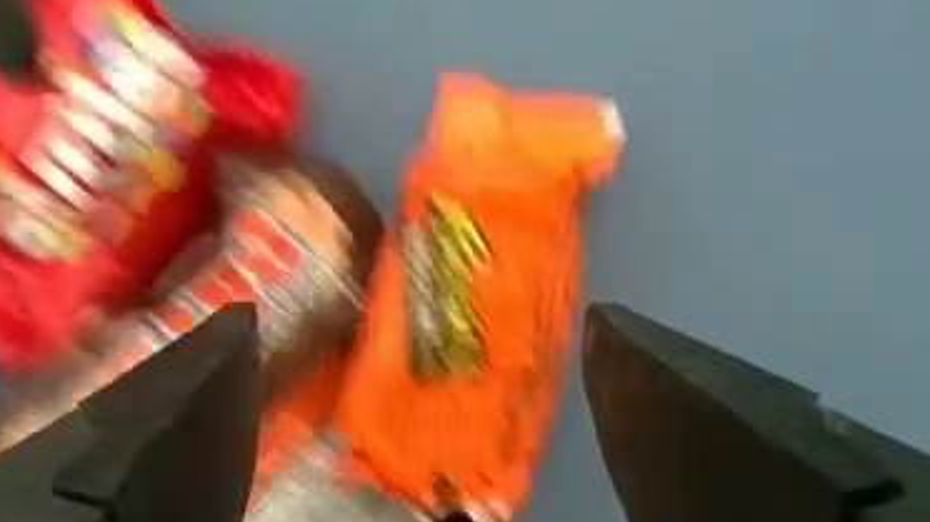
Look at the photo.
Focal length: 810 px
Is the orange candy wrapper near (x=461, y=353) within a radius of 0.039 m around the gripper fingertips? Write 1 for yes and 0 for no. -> 1
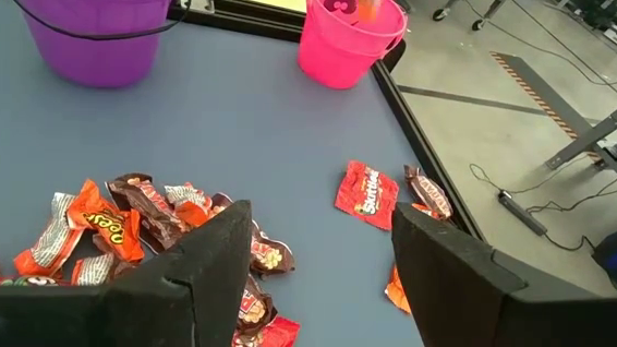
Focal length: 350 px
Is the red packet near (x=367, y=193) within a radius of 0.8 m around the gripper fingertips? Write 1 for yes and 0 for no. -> 1
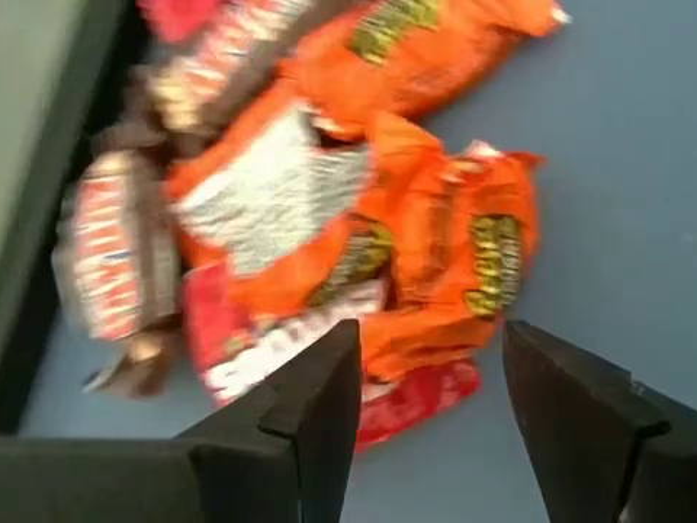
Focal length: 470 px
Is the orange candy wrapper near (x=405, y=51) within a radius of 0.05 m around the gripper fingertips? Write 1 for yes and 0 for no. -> 0
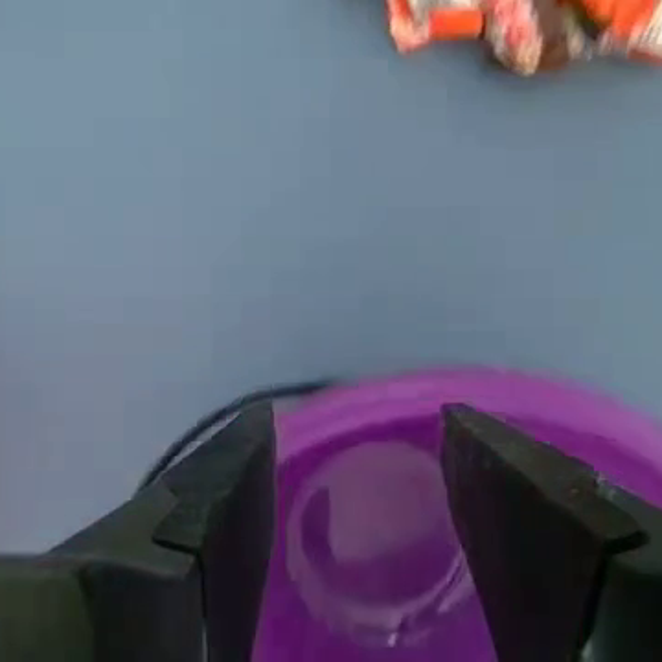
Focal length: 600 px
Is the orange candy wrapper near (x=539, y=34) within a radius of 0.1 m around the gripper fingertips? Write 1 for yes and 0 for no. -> 0
